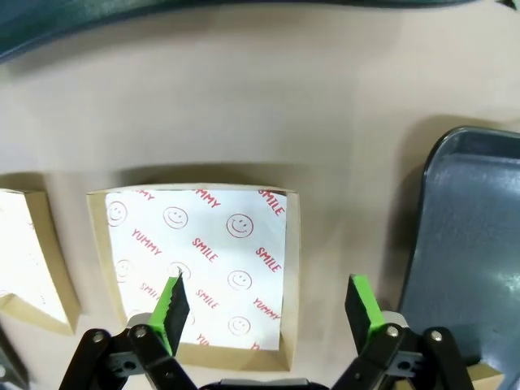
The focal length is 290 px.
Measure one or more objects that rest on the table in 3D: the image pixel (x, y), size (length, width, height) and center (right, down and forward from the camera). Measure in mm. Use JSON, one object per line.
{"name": "cardboard box", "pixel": [208, 356], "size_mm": [153, 139, 27], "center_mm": [-42, 68, 199]}

